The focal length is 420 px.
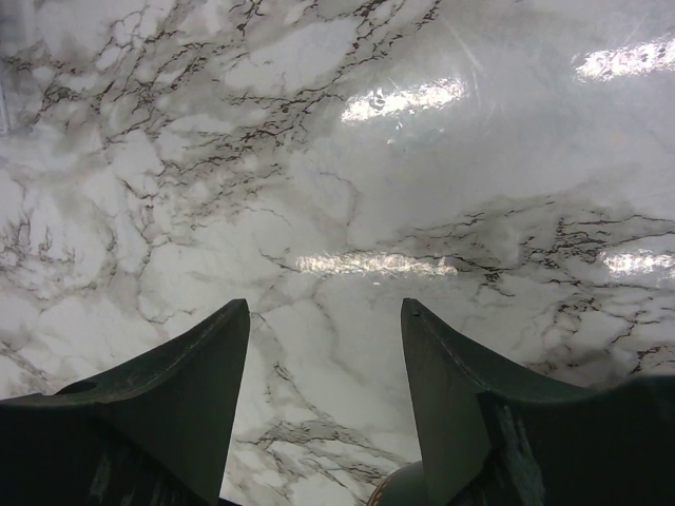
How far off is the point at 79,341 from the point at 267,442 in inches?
7.61

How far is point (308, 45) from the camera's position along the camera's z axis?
185 millimetres

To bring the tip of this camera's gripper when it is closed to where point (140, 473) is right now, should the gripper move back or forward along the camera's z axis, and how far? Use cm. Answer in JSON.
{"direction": "back", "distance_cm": 8.1}

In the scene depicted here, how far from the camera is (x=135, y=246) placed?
10.93 inches

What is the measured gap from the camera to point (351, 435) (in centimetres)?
23.9

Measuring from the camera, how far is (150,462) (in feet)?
0.232

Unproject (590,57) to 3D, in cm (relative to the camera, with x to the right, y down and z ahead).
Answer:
(8.6, -6.8, 14.1)

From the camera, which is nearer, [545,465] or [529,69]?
[545,465]

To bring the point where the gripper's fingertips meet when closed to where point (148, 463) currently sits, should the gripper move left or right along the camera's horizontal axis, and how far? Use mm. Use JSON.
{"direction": "left", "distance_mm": 27}

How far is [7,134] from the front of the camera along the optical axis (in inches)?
12.11

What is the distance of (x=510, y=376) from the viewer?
0.077m

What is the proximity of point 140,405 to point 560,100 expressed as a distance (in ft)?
0.526

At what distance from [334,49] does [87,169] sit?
199mm

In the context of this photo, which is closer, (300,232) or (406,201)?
(406,201)

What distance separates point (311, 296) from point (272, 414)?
3.70 inches

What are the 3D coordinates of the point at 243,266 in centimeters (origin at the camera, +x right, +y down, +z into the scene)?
(-5.6, 0.6, 23.9)

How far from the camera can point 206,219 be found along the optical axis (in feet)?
0.794

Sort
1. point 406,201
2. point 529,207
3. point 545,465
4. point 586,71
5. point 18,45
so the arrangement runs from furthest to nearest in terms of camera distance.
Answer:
point 18,45 → point 406,201 → point 529,207 → point 586,71 → point 545,465

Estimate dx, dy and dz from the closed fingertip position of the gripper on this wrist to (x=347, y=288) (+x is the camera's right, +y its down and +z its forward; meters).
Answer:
(0.010, -0.003, 0.063)

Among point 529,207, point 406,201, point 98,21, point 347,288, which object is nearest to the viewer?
point 529,207

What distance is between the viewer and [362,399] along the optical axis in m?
0.228

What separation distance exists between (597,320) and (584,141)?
7.0 centimetres

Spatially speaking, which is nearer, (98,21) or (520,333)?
(520,333)

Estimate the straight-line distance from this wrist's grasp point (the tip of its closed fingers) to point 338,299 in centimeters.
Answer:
6.8

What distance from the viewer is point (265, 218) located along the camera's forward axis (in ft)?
0.730

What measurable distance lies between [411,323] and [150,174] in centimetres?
20.1

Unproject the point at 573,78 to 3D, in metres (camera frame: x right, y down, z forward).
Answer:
(0.082, -0.063, 0.145)
